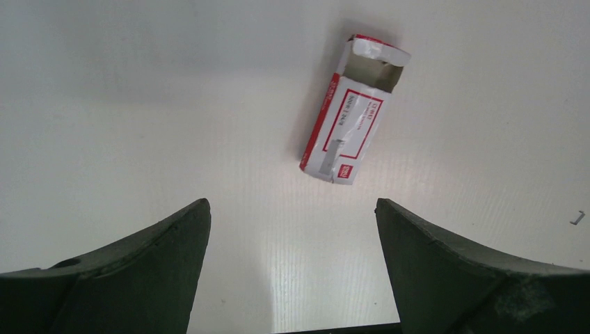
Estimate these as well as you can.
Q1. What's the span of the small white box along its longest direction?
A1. It's about 93 mm long.

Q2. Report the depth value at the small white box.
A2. 187 mm.

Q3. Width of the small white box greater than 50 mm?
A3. nope

